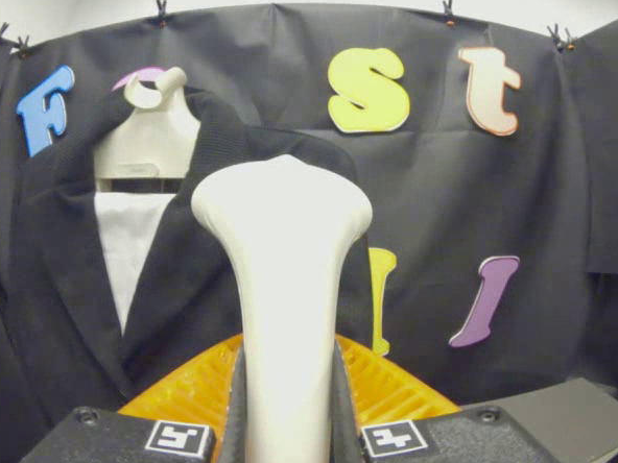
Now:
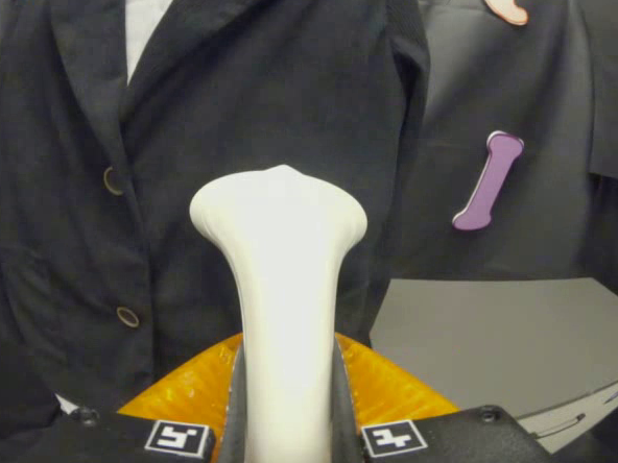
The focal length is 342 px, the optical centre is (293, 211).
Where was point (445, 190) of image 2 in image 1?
[439, 318]
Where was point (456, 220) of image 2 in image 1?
[453, 341]
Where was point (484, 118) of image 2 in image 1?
[478, 243]
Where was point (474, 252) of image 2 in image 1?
[475, 364]
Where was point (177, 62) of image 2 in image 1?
[153, 331]
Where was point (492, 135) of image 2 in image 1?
[484, 262]
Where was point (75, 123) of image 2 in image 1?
[89, 353]
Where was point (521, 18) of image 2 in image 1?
[509, 126]
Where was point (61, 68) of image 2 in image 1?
[66, 306]
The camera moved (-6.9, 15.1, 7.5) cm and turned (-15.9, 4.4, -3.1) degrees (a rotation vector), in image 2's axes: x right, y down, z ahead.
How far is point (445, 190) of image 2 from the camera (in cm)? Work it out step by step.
Match in image 1: (439, 318)
Lens distortion: too large to triangulate
Estimated depth ≈ 73.8 cm
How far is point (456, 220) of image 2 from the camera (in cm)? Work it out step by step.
Match in image 1: (453, 341)
Lens distortion: too large to triangulate
Estimated depth ≈ 78.3 cm
